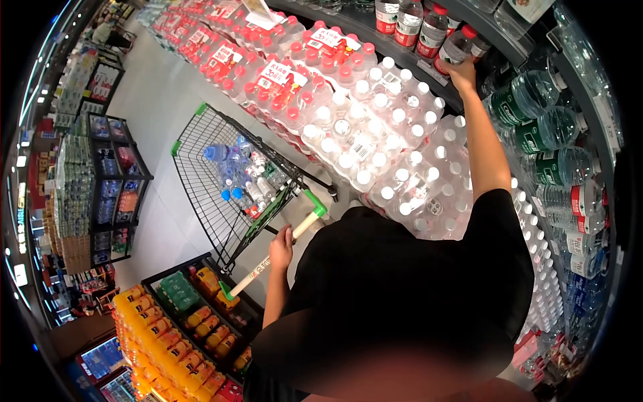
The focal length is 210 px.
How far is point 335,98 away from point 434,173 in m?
0.320

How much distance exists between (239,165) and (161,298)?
1127 millimetres

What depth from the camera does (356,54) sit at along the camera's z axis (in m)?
0.472

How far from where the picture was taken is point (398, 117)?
462 mm

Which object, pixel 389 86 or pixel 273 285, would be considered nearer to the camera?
pixel 389 86

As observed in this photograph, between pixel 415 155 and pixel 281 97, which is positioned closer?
pixel 415 155

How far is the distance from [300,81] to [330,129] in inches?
6.43

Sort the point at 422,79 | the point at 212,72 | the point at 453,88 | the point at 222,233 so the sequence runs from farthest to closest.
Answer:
1. the point at 222,233
2. the point at 212,72
3. the point at 422,79
4. the point at 453,88

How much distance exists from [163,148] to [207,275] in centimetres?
152.5

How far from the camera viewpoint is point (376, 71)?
45.7cm

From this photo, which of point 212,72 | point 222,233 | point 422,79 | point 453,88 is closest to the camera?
point 453,88

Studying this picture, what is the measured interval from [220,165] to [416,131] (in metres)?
1.023

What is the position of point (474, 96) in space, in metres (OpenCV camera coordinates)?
(0.354, -0.226, 0.307)

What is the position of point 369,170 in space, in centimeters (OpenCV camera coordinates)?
(13.1, -6.7, 47.4)

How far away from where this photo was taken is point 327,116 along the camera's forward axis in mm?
507

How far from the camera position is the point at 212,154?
38.96 inches

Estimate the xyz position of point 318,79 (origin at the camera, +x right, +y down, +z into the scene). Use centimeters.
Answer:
(1.2, -32.9, 50.3)

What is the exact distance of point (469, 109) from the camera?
323 millimetres

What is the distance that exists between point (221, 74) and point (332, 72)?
0.368 m

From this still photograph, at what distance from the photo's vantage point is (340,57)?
477 mm

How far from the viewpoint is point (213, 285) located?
151.4 centimetres

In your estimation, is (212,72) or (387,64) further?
(212,72)

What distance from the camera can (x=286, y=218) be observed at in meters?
1.534
